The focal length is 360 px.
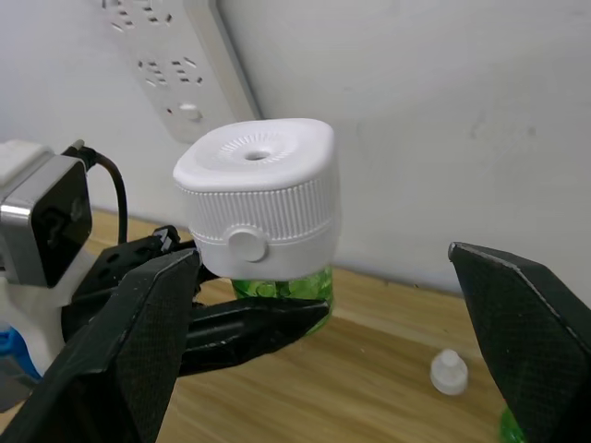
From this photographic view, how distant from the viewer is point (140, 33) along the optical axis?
262 millimetres

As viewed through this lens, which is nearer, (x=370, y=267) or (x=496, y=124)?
(x=496, y=124)

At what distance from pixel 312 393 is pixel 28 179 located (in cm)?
25.5

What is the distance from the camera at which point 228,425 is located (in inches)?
11.57

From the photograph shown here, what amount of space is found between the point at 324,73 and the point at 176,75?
4.61 inches

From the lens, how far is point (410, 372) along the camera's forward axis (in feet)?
0.943

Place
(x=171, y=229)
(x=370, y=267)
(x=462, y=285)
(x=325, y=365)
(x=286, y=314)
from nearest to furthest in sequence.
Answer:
1. (x=462, y=285)
2. (x=286, y=314)
3. (x=171, y=229)
4. (x=325, y=365)
5. (x=370, y=267)

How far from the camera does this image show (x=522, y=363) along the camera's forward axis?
0.231 ft

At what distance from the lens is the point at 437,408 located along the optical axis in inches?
10.41

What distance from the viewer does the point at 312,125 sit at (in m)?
0.126

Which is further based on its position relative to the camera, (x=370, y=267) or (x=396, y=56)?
(x=370, y=267)

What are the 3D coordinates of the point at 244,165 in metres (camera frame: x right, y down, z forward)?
(-0.016, -0.018, 0.112)

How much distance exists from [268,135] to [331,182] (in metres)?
0.030

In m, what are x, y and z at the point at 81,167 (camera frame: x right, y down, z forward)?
(-0.083, -0.022, 0.139)

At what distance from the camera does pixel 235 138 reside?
129mm

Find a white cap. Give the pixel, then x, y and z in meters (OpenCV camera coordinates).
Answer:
(449,371), at (0.116, 0.111, 0.270)

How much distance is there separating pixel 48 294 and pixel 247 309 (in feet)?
0.272

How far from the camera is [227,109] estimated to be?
11.12 inches
